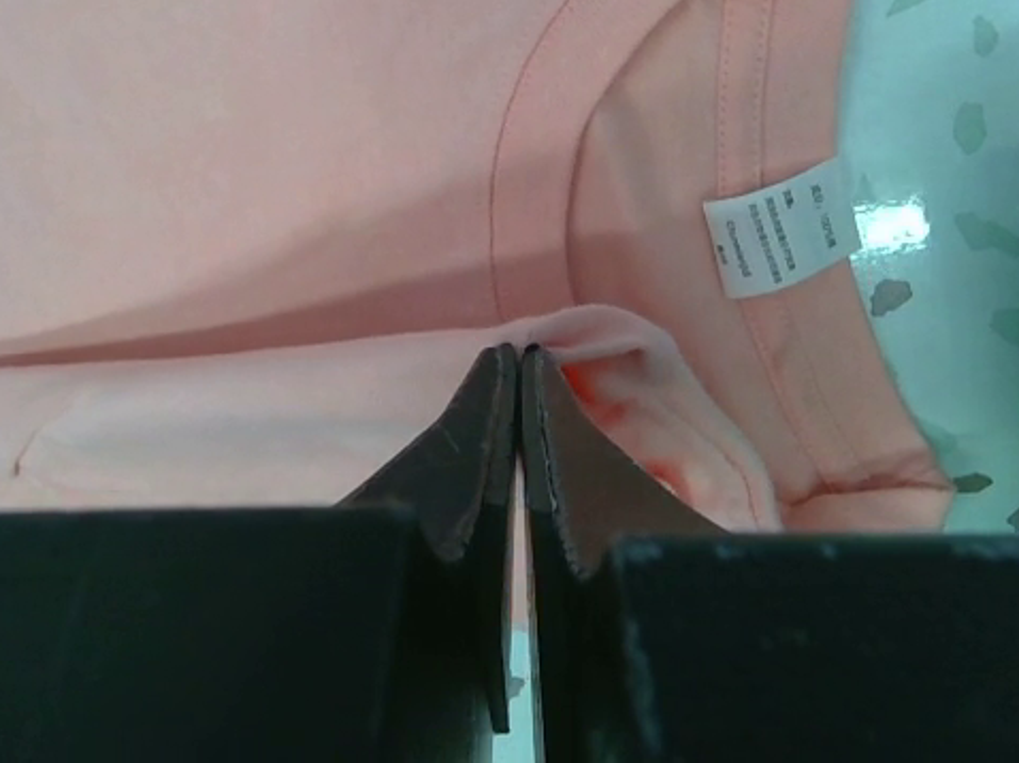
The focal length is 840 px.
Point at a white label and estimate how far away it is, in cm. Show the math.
Pixel: (777, 235)
Endpoints: (717, 254), (852, 208)
Size in the image = √((852 - 717)² + (254 - 208)²) = 143 px
Real size ≈ 3.4 cm
Distance = focal length × real size / size in the image = 840 × 3.4 / 143 = 20.0 cm
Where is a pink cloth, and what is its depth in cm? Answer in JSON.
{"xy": [269, 75], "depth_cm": 21.8}
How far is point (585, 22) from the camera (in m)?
0.20
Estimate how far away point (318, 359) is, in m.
0.23
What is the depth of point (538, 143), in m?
0.21
